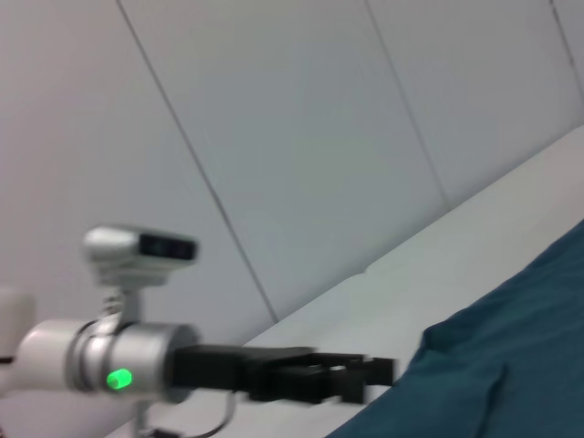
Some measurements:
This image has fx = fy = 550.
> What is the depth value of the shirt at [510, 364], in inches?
18.7
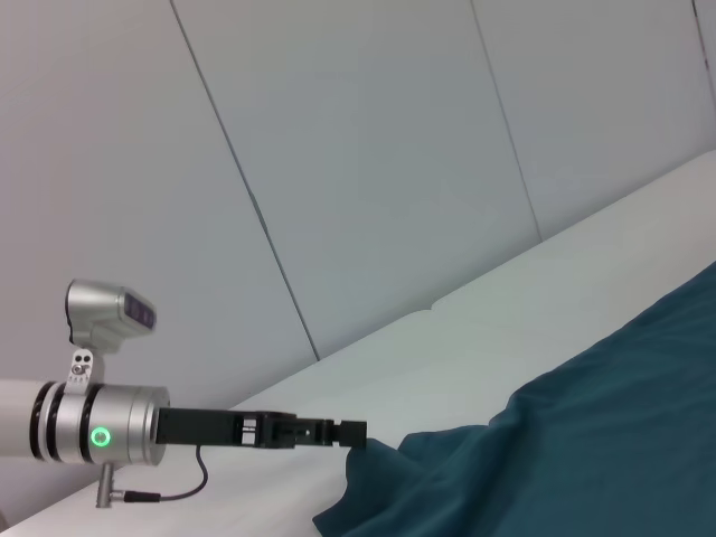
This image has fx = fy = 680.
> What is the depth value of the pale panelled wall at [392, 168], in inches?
34.8
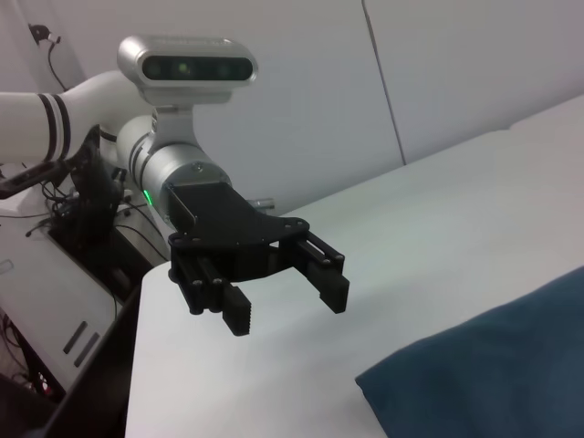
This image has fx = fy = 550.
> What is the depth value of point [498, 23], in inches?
32.5
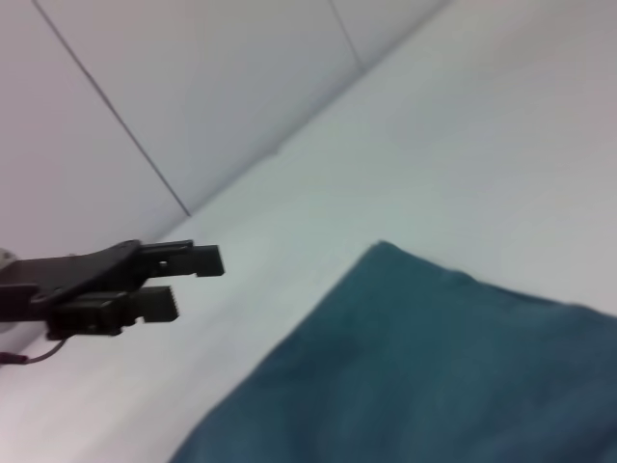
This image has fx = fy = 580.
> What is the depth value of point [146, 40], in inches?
30.8
